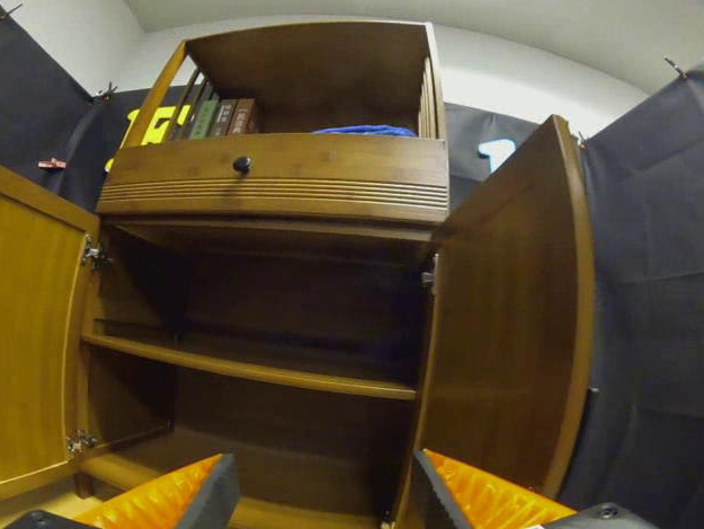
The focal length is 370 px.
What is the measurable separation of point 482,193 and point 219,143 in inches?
16.23

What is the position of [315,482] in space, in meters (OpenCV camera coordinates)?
(-0.064, 0.497, 0.607)

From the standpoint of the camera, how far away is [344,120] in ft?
3.133

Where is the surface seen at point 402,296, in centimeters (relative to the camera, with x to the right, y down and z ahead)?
(11.9, 8.2, 83.3)

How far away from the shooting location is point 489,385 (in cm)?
23.8

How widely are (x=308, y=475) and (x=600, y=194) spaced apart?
1297 mm

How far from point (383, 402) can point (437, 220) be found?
0.543m

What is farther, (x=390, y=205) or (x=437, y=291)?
(x=390, y=205)

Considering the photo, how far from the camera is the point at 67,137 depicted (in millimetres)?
946

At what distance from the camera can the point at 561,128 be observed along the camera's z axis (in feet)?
0.579

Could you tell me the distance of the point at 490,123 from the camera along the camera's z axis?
3.920 feet

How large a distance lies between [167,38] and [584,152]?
2078 mm

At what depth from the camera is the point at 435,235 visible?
1.472 ft

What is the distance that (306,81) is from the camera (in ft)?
2.790

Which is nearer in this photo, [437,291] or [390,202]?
[437,291]

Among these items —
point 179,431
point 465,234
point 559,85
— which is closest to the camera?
point 465,234

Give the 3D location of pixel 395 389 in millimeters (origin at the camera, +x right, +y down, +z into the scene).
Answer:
(59, 181, 437)

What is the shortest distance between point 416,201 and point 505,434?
1.132ft

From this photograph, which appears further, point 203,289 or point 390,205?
point 203,289

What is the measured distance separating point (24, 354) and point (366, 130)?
2.222ft

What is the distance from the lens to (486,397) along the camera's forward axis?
237mm

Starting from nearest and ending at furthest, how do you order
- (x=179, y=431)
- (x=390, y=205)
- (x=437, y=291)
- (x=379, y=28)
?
(x=437, y=291)
(x=390, y=205)
(x=379, y=28)
(x=179, y=431)

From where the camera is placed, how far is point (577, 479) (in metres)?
0.756
